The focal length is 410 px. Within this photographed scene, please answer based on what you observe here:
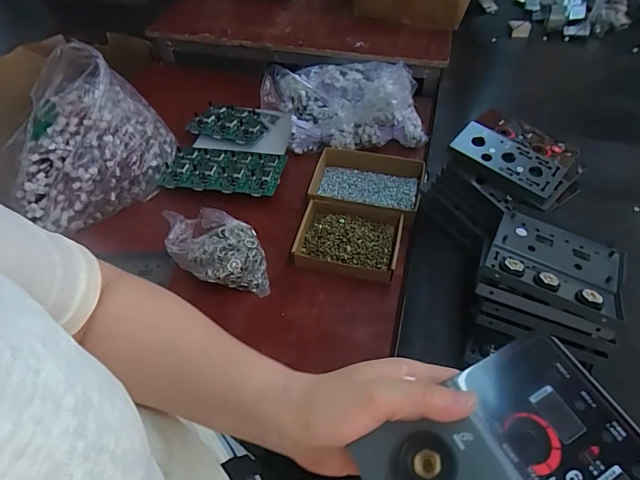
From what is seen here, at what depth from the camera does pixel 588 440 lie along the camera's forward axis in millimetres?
218

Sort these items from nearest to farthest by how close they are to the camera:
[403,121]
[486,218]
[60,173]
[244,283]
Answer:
[486,218]
[244,283]
[60,173]
[403,121]

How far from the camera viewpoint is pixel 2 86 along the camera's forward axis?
1489 millimetres

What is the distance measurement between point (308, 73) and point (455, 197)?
1.648 ft

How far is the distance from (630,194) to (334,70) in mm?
651

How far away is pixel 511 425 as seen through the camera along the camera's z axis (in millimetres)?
225

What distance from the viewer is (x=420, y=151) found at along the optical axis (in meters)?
0.903

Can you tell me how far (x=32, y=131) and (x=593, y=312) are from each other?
35.18 inches

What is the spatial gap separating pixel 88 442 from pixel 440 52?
3.450ft

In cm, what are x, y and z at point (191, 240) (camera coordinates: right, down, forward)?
(-19.4, 0.0, 64.8)

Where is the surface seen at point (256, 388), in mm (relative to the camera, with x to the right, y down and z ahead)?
(-39, 93, 263)

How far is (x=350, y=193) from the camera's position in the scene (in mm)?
825

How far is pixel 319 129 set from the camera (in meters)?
0.898

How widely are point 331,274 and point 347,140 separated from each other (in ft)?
1.080

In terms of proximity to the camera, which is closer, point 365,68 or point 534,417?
point 534,417

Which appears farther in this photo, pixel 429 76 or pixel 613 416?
pixel 429 76

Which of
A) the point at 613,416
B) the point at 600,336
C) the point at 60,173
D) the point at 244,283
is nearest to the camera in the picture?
the point at 613,416

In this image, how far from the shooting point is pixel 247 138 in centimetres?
92.4

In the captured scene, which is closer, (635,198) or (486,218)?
(486,218)

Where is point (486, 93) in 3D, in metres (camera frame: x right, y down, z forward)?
(0.412, -0.363, 0.997)

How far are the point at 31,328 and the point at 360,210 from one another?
0.610m

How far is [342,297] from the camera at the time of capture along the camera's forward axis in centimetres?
68.0

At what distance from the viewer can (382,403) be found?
0.746 feet
